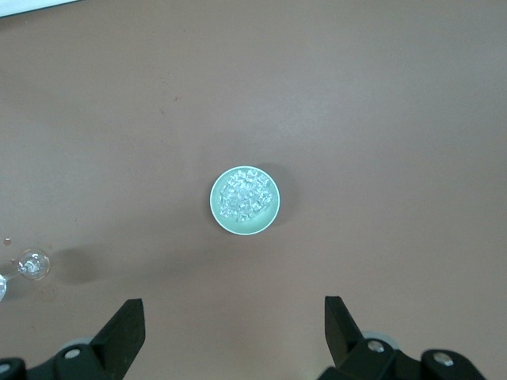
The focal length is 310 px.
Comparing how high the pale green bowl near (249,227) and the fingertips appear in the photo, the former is higher.
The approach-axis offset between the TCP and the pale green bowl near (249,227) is 17.4 inches.
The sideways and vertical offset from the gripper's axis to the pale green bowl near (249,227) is 0.1 inches right and 2.5 inches down.
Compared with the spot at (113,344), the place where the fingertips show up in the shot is higher.
